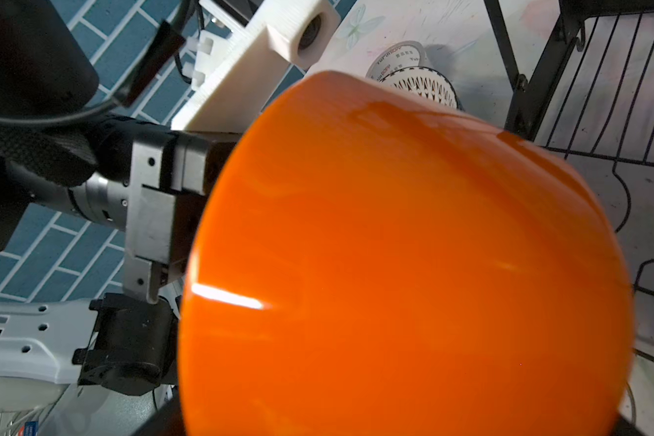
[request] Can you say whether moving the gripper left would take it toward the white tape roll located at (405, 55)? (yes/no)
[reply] no
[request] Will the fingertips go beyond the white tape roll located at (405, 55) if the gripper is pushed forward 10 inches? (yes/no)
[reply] no
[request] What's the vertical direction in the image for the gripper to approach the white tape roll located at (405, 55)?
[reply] up
